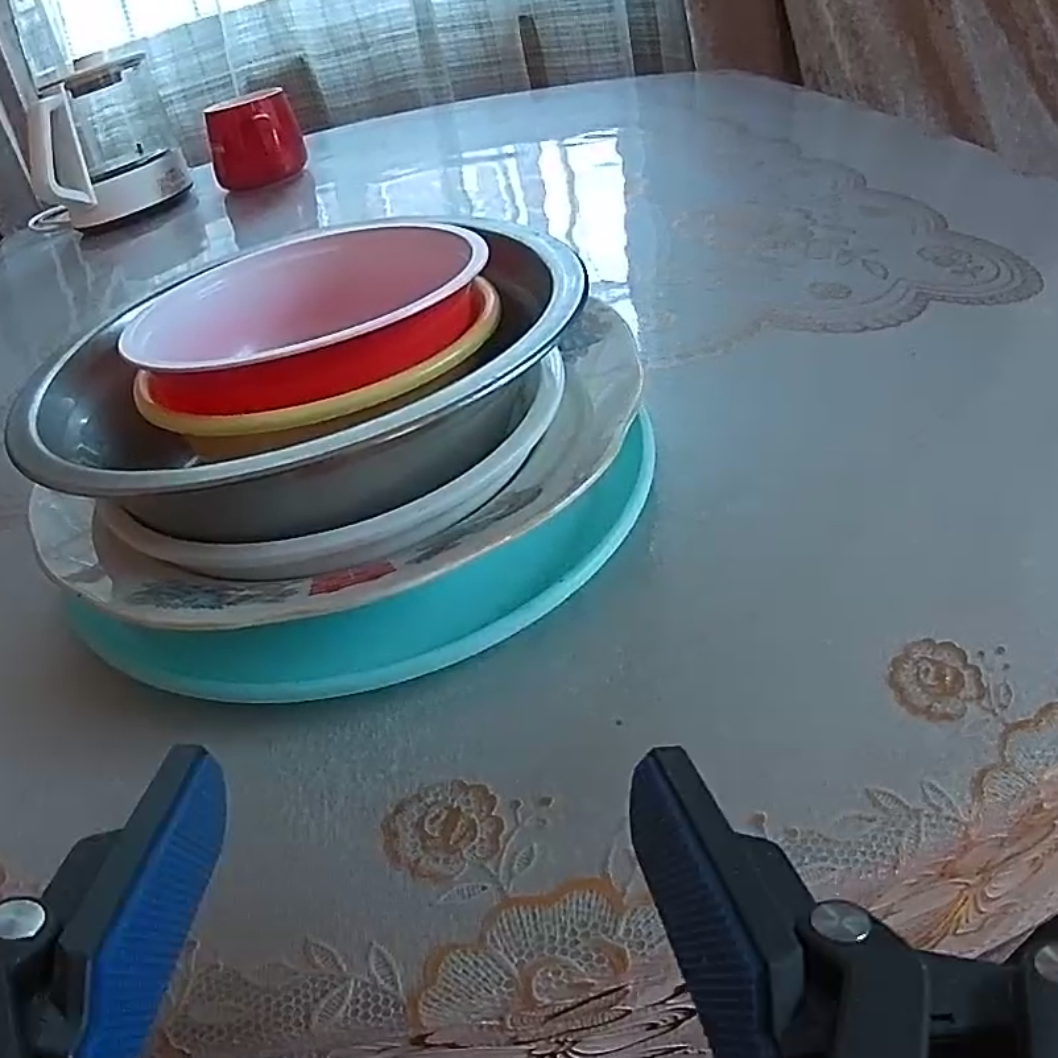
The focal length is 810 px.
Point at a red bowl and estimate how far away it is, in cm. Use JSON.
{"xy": [359, 360], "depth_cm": 20.3}
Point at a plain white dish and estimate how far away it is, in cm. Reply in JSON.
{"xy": [476, 486], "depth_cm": 19.9}
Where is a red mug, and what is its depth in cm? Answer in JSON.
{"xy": [256, 140], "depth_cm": 66.5}
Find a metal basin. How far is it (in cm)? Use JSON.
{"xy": [73, 433], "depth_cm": 22.9}
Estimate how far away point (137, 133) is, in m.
1.07
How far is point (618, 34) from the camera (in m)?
1.07
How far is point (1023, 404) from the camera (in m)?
0.24
